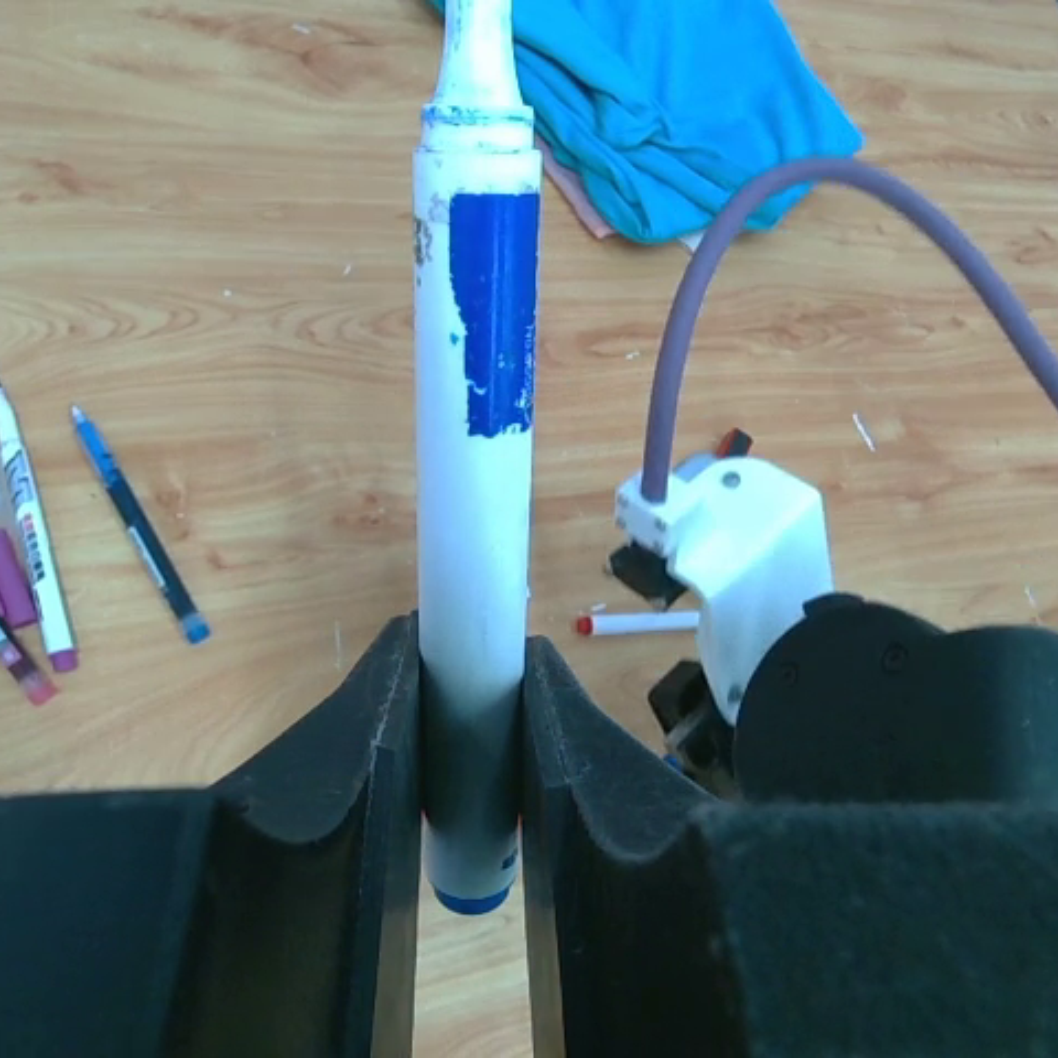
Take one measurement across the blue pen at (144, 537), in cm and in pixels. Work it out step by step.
True span ~ 11.9 cm
Opposite edges: (73, 409), (201, 640)
Apparent span = sqrt((201 - 73)**2 + (640 - 409)**2) = 264 px
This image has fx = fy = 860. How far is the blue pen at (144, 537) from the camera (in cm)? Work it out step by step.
Distance from the camera = focal length * true span / apparent span = 860 * 11.9 / 264 = 38.8 cm
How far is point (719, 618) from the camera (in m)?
0.252
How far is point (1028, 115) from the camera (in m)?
0.686
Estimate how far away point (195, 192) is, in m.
0.441
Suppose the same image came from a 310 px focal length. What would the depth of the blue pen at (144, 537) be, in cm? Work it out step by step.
Distance from the camera = focal length * true span / apparent span = 310 * 11.9 / 264 = 14.0 cm
